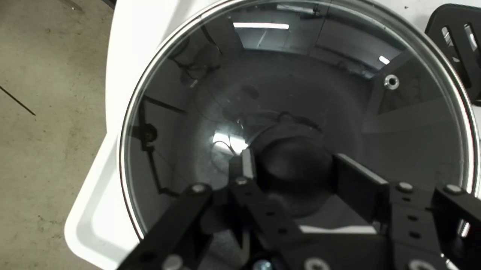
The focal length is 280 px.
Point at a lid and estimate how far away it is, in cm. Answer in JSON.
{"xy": [318, 69], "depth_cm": 20.2}
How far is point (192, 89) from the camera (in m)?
0.208
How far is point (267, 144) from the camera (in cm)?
15.4
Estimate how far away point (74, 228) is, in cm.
29.7
